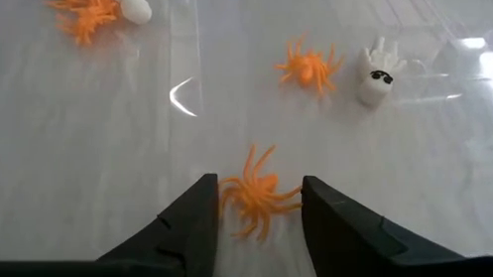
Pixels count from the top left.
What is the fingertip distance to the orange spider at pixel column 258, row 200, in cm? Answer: 0.4 centimetres
